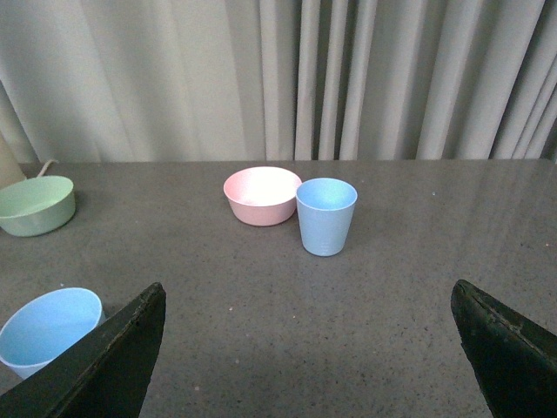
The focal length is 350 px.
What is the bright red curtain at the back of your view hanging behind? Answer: The curtain isn't bright red; it's a pale grey-white, and it hangs behind the dark surface.
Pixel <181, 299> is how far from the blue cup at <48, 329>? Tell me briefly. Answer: It's about 13.2 cm.
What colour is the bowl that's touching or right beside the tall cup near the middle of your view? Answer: Light pink
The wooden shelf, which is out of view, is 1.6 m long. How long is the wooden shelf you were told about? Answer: 1.6 m
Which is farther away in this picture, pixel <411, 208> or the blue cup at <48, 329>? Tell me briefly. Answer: The more distant is pixel <411, 208>.
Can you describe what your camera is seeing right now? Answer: A dark grey speckled surface holds a pink bowl, a tall light blue cup, a pale green bowl and another light blue container, with a pale curtain behind and dark gripper fingers at the lower edges.
